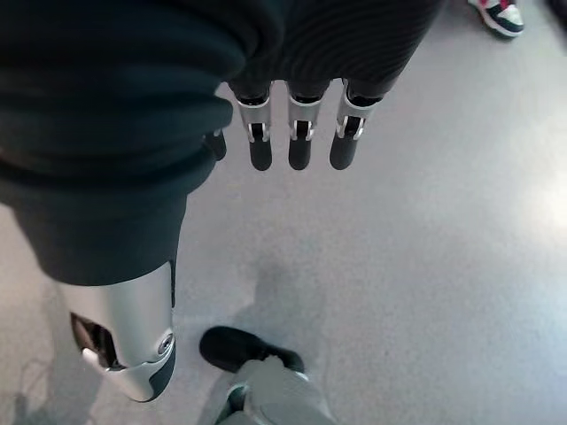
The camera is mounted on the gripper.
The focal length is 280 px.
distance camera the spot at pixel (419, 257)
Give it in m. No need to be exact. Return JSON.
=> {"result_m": 0.59}
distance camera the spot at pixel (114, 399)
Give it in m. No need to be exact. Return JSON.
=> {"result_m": 0.49}
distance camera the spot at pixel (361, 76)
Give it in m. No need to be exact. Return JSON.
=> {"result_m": 0.09}
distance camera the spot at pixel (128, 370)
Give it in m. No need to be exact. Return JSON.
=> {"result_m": 0.11}
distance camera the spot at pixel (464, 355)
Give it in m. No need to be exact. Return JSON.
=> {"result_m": 0.54}
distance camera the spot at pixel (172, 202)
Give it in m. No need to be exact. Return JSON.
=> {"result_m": 0.08}
